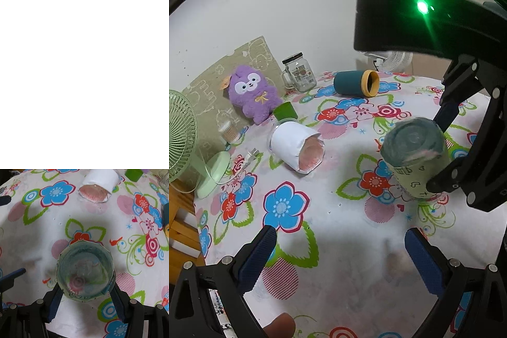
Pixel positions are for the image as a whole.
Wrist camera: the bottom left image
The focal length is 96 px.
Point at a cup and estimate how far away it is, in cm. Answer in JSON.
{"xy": [85, 270], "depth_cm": 8.3}
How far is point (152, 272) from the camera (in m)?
0.177
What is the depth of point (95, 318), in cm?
15.6
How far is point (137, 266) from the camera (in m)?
0.175
